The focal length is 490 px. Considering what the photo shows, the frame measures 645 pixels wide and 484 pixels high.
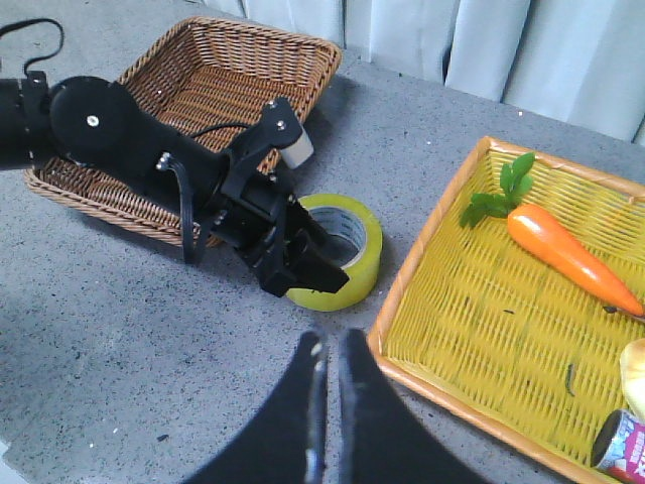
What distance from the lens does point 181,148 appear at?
325mm

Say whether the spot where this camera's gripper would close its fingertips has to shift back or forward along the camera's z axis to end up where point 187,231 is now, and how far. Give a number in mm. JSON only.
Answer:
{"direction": "forward", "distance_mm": 210}

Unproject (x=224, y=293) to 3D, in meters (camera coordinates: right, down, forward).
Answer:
(-0.102, 0.062, 0.492)

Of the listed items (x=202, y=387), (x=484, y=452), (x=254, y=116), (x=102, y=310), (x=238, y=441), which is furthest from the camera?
(x=254, y=116)

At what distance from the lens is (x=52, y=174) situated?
528mm

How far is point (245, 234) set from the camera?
357 millimetres

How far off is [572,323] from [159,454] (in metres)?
0.38

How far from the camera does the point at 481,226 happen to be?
51.5cm

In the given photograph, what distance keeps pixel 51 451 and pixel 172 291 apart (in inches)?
6.49

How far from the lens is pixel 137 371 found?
1.467 feet

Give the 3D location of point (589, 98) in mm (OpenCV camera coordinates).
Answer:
(311, -158, 591)

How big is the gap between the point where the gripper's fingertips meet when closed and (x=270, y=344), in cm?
35.3

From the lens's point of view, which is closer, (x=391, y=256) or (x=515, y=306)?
(x=515, y=306)

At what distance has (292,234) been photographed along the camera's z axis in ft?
1.28

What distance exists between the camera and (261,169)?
0.51 metres

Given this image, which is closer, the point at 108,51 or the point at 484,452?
the point at 484,452

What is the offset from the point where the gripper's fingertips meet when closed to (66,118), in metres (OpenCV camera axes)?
(-0.153, -0.098, 0.174)

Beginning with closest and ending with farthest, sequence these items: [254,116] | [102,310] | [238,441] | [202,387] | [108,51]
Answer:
[238,441] < [202,387] < [102,310] < [254,116] < [108,51]

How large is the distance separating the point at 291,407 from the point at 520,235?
1.468 ft

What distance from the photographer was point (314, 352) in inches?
3.88

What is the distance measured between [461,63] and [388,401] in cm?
62.7

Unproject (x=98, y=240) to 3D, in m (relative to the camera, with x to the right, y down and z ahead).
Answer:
(-0.247, 0.010, 0.538)

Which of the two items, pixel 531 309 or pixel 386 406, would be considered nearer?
pixel 386 406

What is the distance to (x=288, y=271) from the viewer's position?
0.36 m

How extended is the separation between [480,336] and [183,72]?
506 mm

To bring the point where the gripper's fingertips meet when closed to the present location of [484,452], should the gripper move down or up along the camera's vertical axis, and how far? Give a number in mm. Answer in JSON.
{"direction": "down", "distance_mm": 143}

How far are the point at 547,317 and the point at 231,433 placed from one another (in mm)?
299
